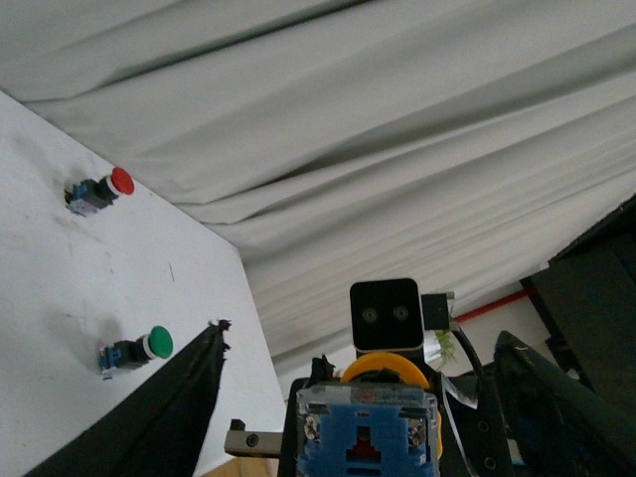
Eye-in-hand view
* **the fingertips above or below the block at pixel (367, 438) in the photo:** above
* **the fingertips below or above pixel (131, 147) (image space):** below
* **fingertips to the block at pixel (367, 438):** 0.027 metres
